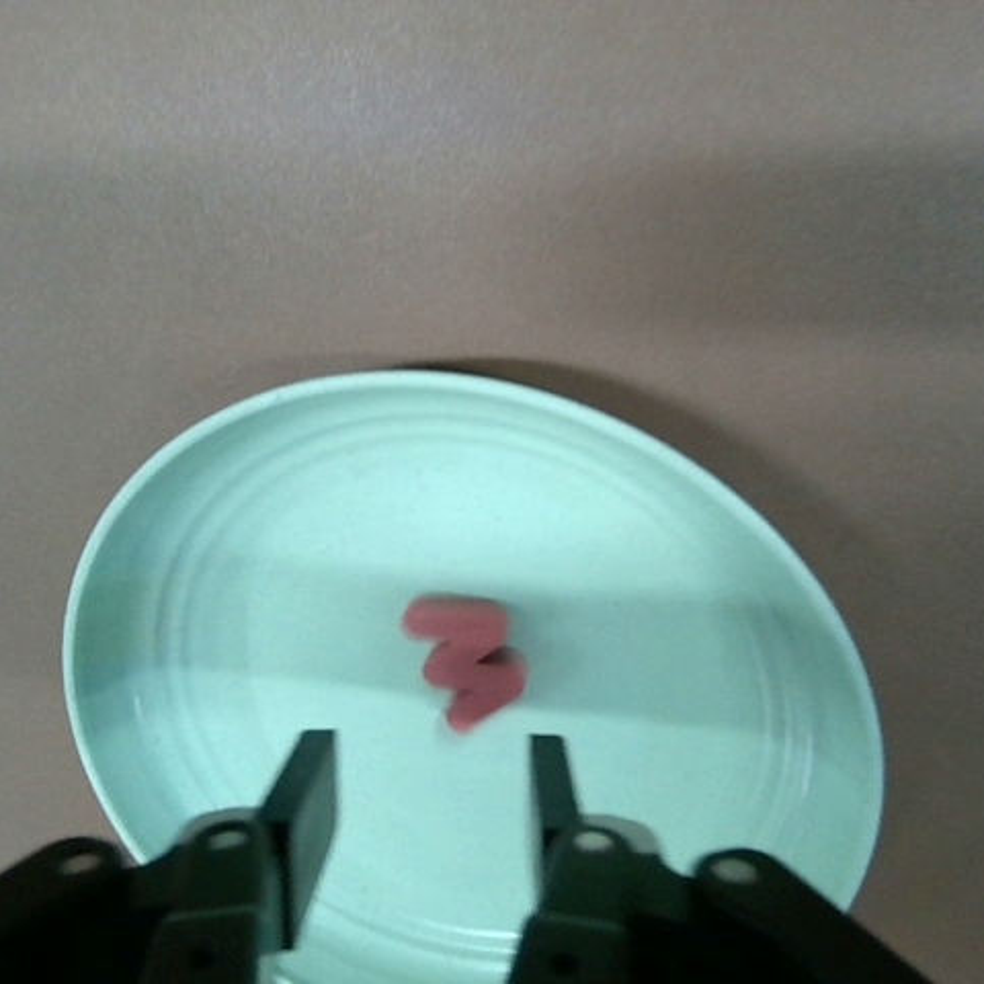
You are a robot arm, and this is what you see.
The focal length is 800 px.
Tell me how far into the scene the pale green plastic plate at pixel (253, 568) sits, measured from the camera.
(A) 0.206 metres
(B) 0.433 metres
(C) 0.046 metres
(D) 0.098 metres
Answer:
(A)
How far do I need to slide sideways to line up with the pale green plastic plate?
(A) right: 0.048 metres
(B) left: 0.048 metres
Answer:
(B)
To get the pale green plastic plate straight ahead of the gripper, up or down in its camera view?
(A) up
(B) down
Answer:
(A)
